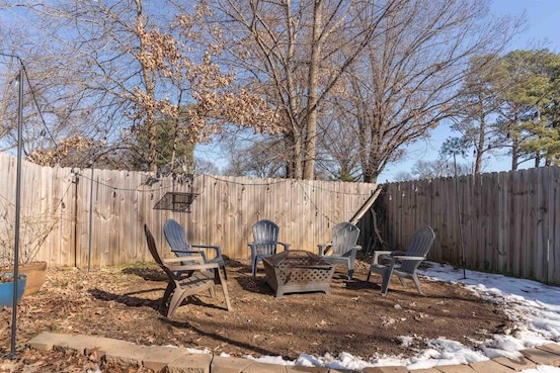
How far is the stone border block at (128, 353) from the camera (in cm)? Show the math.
Endpoints: (106, 349), (144, 356)
Actual span ≈ 25.1 cm
Apparent span = √((144 - 106)² + (356 - 349)²) = 39 px
Focal length ≈ 310 px
Distance = focal length · actual span / apparent span = 310 · 25.1 / 39 = 199.5 cm
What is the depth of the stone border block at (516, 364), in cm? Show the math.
Endpoints: (493, 361), (535, 364)
Actual span ≈ 28.2 cm
Apparent span = √((535 - 493)² + (364 - 361)²) = 42 px
Distance = focal length · actual span / apparent span = 310 · 28.2 / 42 = 208.1 cm
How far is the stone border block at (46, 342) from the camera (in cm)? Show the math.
Endpoints: (27, 345), (69, 335)
Actual span ≈ 30.4 cm
Apparent span = √((69 - 27)² + (345 - 335)²) = 43 px
Distance = focal length · actual span / apparent span = 310 · 30.4 / 43 = 219.2 cm
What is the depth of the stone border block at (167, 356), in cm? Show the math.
Endpoints: (145, 353), (187, 353)
Actual span ≈ 27.3 cm
Apparent span = 187 - 145 = 42 px
Distance = focal length · actual span / apparent span = 310 · 27.3 / 42 = 201.5 cm
